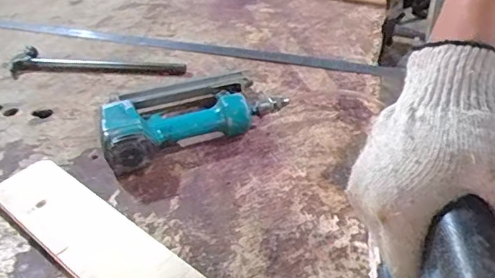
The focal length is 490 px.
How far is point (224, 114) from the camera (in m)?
0.688
